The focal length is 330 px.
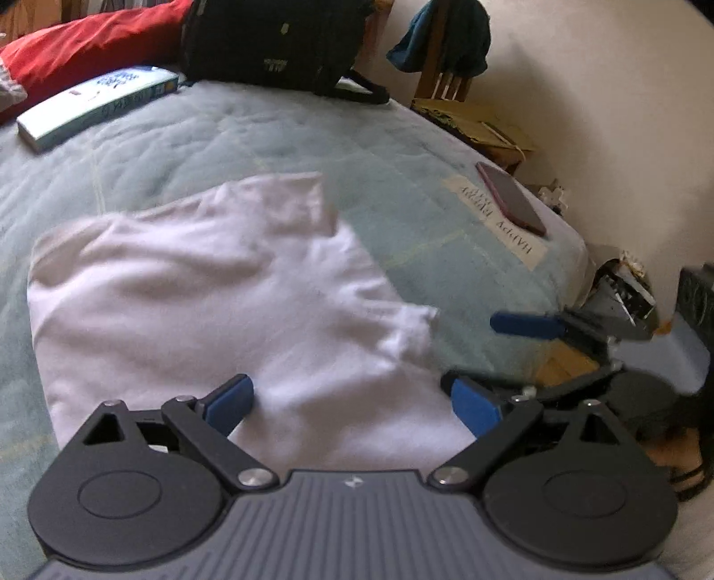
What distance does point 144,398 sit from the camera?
5.39 inches

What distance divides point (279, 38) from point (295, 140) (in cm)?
28.5

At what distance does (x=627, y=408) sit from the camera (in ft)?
0.34

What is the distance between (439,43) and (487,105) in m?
0.49

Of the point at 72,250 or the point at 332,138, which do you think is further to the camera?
the point at 332,138

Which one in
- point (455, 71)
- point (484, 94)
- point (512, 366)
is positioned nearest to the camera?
point (512, 366)

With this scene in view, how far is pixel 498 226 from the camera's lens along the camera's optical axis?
1.219ft

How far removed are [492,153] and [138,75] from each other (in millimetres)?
1018

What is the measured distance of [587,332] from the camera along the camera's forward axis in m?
0.18

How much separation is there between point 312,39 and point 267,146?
31.9 cm

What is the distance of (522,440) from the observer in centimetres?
7.8

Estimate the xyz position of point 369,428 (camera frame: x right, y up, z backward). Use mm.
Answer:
(8, -64, -159)

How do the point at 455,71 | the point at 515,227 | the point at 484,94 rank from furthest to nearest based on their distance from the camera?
the point at 484,94 > the point at 455,71 > the point at 515,227

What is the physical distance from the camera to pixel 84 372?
0.428ft

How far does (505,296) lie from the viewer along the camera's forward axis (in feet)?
0.96

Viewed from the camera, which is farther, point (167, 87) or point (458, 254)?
point (167, 87)

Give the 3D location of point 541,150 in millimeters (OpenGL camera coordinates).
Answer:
(822, 663, -1188)

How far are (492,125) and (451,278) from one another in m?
1.14

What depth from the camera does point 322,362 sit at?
170 mm

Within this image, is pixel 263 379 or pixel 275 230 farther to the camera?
pixel 275 230

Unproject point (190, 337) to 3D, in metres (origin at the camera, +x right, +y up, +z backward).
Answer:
(-0.087, -0.020, -0.163)

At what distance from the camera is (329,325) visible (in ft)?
0.60

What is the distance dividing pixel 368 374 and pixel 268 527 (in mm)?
126
